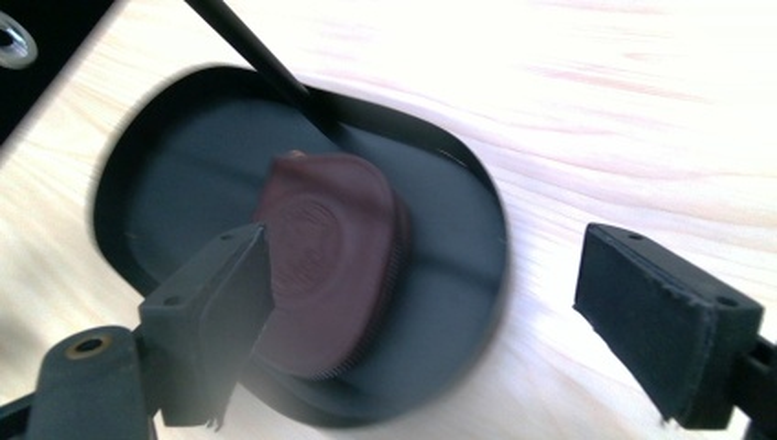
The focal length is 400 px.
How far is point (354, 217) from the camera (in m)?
0.195
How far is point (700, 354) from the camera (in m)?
0.063
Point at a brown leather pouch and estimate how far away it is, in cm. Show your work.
Position in the image: (332, 213)
Edges: (332, 154), (332, 374)
Size in pixels = 374 − 154 = 220 px
Real size ≈ 10.7 cm
Depth = focal length × real size ÷ size in pixels = 400 × 10.7 ÷ 220 = 19.5 cm
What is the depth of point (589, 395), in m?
0.158
